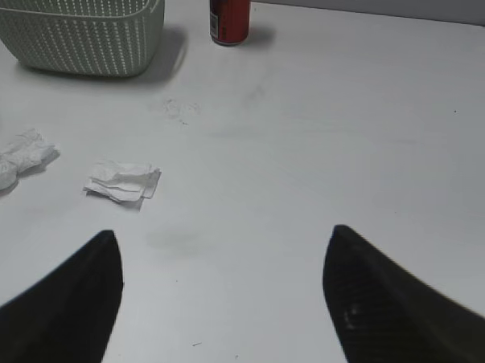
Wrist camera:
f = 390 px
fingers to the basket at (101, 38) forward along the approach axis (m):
0.290
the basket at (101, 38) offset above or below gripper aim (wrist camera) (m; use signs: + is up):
0.039
